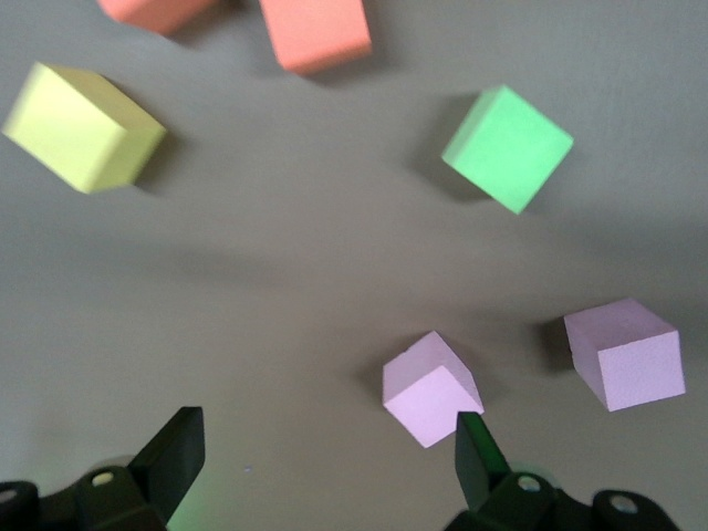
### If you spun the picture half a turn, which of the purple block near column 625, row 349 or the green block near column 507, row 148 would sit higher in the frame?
the purple block

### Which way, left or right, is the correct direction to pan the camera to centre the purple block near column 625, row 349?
right

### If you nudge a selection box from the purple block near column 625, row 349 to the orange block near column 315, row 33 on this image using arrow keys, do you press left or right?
left

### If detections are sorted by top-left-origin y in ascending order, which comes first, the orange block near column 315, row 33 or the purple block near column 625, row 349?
the orange block

